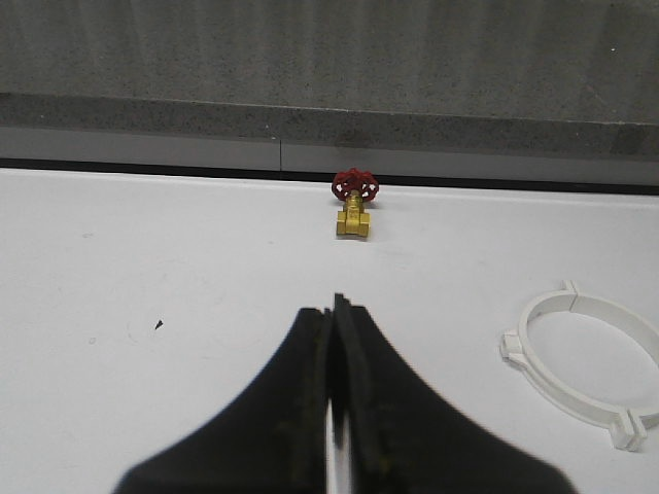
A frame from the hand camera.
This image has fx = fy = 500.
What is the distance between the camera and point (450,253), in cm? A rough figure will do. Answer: The camera is 52 centimetres from point (450,253).
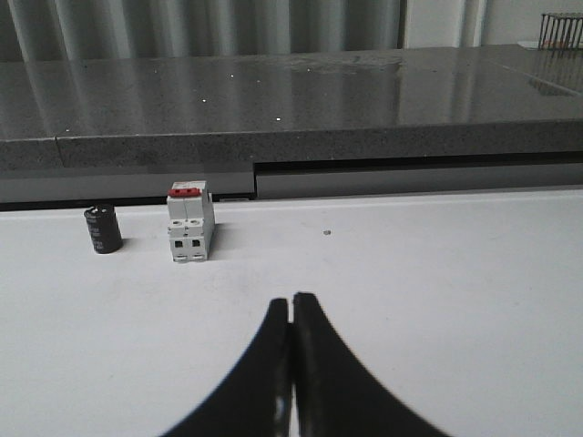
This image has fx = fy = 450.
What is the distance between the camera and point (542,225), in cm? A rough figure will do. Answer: The camera is 51 centimetres from point (542,225).
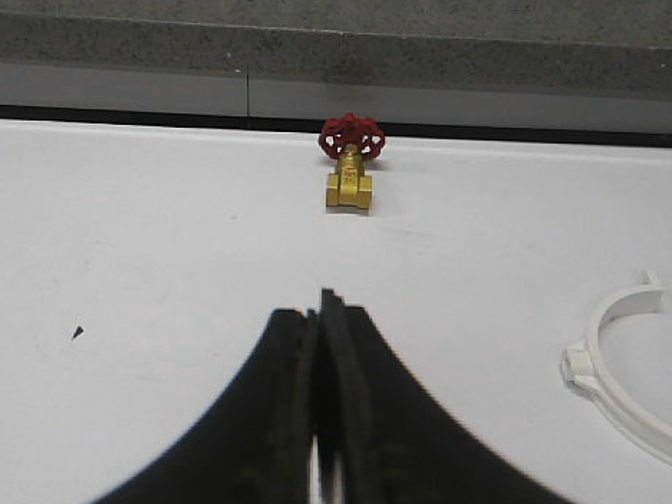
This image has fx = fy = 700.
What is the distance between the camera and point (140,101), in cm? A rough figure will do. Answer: The camera is 59 centimetres from point (140,101).
